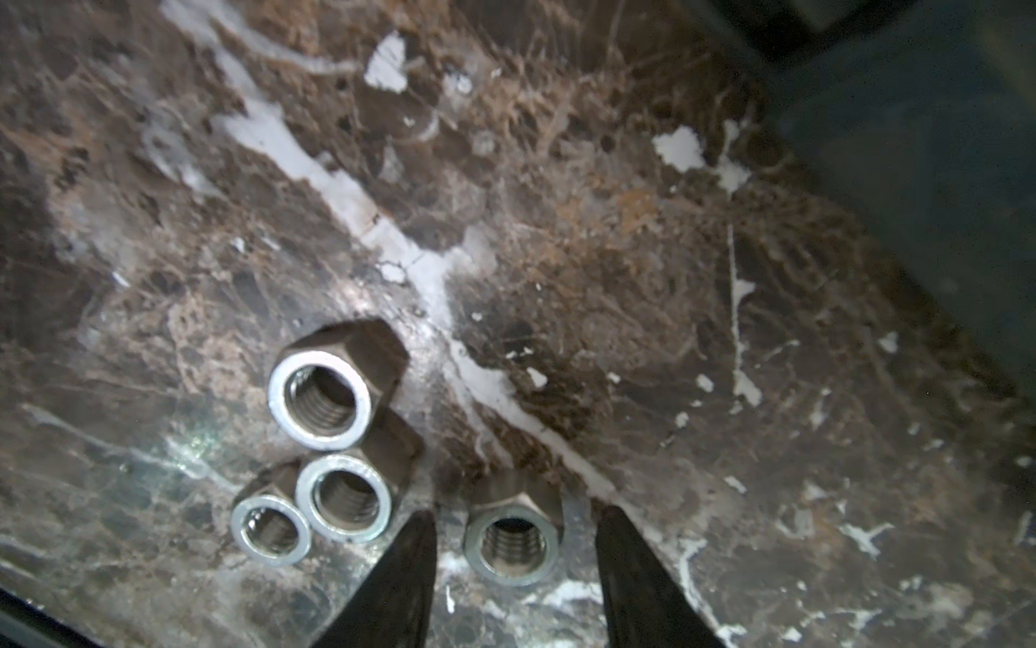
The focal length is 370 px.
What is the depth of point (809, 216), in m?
0.081
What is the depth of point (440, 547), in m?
0.106
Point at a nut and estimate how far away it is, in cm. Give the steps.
Position in the image: (505, 563)
Edge pixels: (467, 521), (562, 534)
Apparent size = √((562 - 467)² + (534 - 521)²) = 96 px
True size ≈ 2.3 cm
Distance = focal length · true size / apparent size = 370 · 2.3 / 96 = 8.9 cm
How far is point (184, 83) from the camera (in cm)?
7.7
